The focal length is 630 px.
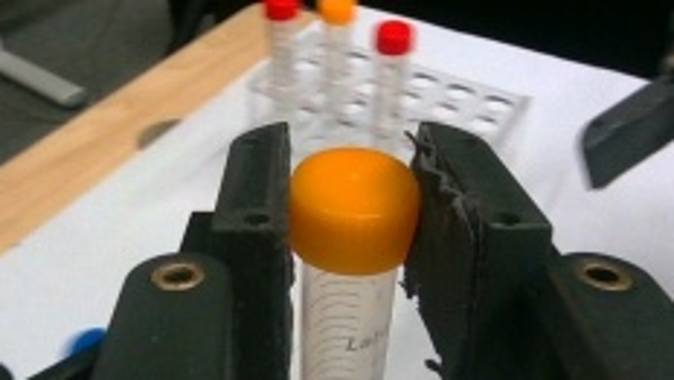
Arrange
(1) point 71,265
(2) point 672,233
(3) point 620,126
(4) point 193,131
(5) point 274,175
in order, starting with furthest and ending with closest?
1. (4) point 193,131
2. (2) point 672,233
3. (1) point 71,265
4. (3) point 620,126
5. (5) point 274,175

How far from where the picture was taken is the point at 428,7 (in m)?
1.219

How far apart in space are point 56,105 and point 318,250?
1646mm

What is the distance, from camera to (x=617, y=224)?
0.406 meters

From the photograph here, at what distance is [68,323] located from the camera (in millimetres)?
334

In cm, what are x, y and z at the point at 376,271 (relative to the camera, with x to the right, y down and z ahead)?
(0.5, 1.2, 9.3)

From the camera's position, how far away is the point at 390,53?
12.84 inches

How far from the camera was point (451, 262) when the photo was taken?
82mm

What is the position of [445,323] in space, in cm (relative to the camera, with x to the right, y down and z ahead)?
(1.4, 1.7, 8.5)

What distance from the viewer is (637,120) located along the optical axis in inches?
8.48

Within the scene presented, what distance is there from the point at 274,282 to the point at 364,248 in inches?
0.71

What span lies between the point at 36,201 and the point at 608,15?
2.926ft

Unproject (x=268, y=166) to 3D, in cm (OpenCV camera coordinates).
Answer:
(-1.0, -0.3, 8.9)

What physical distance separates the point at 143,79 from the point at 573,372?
0.543m

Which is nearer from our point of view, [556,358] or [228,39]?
[556,358]

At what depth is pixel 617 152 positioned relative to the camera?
222mm

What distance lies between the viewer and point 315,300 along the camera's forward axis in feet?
0.326

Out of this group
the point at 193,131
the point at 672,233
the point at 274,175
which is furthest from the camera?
the point at 193,131

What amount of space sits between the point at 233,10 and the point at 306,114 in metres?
1.304

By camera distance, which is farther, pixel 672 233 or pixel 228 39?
pixel 228 39

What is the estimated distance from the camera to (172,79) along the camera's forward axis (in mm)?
557

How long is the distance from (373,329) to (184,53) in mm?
537
